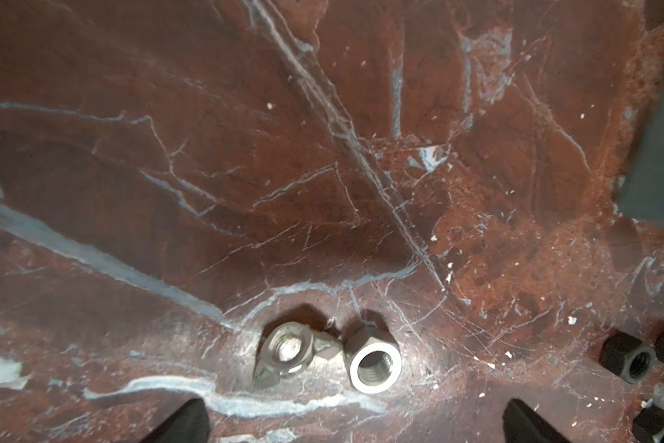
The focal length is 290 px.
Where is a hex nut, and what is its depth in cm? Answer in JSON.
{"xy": [628, 356], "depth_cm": 16.5}
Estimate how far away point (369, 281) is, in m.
0.130
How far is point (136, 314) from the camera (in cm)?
11.1
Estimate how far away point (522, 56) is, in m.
0.122
